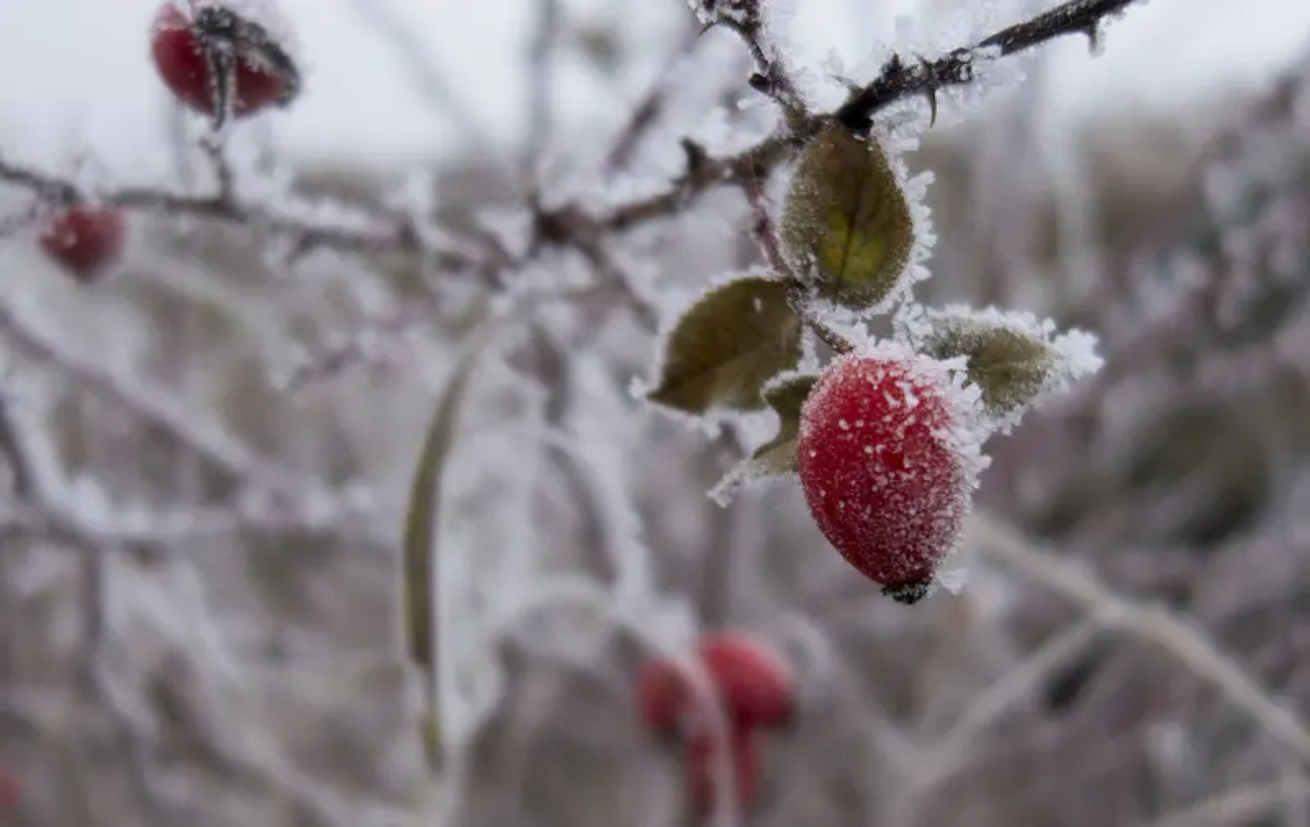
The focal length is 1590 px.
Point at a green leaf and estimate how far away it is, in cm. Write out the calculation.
Location: (428, 524)
Opposite edges: (431, 763), (483, 321)
Apparent span = √((483 - 431)² + (763 - 321)²) = 445 px
True span ≈ 4.2 cm
Distance = focal length × true span / apparent span = 1590 × 4.2 / 445 = 15.0 cm
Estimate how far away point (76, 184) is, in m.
0.133
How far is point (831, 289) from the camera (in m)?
0.108
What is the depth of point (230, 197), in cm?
13.9
